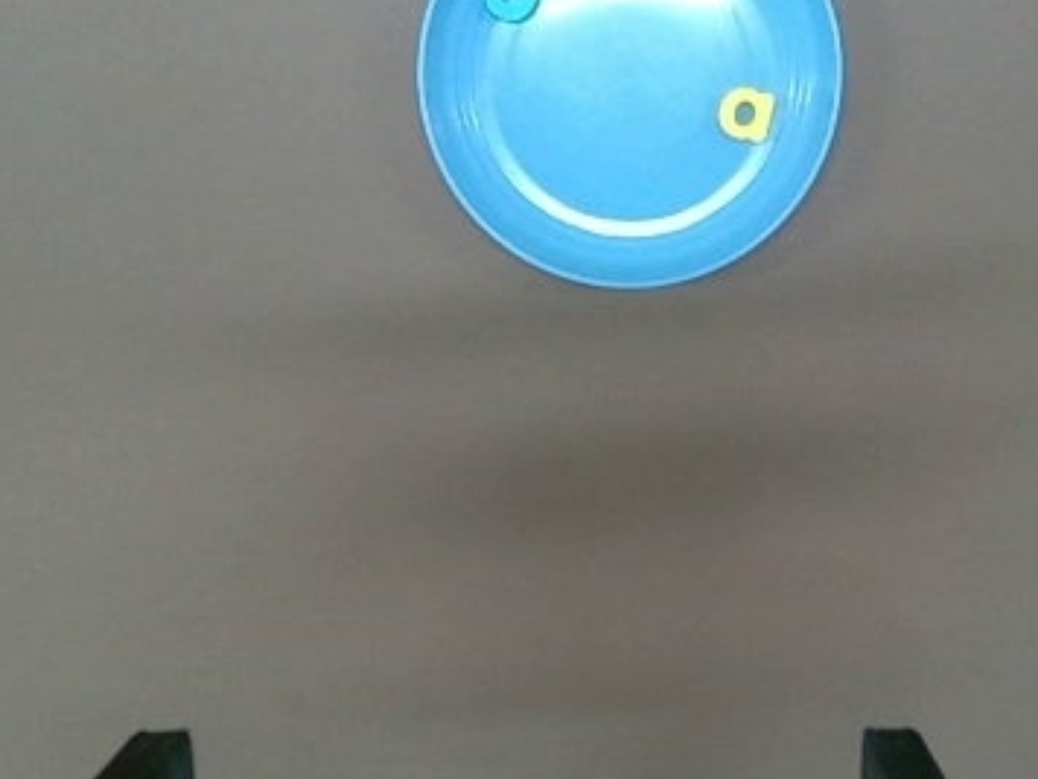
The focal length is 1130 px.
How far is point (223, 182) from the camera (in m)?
0.569
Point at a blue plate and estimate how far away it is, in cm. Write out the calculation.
Location: (631, 42)
Opposite edges: (421, 72), (841, 72)
Size in the image = 841 - 421 = 420 px
True size: about 19.8 cm
Depth = focal length * true size / size in the image = 1130 * 19.8 / 420 = 53.3 cm
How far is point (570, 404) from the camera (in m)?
0.589
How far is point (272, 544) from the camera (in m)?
0.613
